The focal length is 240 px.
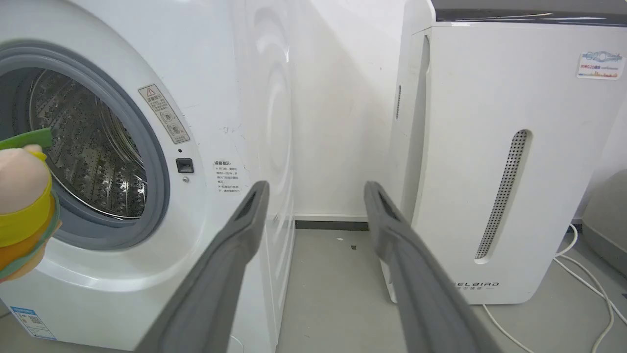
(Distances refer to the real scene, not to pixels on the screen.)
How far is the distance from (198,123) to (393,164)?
0.481m

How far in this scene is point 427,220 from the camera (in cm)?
52.5

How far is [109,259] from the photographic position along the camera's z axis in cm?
43.4

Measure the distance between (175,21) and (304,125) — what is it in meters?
0.580

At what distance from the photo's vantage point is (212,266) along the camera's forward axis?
0.232ft

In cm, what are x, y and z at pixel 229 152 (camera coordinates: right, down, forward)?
(-10.9, -2.9, 31.6)

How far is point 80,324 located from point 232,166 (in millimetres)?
550

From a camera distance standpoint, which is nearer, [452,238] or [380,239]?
[380,239]

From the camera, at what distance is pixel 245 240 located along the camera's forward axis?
0.083 m

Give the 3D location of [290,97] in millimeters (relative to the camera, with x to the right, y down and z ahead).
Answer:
(-70, -243, 771)

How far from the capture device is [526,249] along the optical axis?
1.788ft

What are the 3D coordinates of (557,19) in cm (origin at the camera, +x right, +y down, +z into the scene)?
(40.0, -25.2, 36.9)

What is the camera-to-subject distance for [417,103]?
471 mm

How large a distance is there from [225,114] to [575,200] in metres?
0.700

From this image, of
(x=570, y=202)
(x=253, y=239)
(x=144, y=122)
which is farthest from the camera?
(x=570, y=202)

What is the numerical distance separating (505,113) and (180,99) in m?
0.529

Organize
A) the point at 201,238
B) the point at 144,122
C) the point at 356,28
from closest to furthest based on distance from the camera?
the point at 144,122 < the point at 201,238 < the point at 356,28

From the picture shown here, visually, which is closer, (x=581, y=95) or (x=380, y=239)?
(x=380, y=239)

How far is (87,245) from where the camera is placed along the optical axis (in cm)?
42.3

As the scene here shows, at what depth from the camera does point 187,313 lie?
5.8 centimetres

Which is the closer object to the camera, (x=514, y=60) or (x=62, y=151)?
(x=514, y=60)

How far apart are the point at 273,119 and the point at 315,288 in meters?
0.526

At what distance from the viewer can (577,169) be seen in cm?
45.8
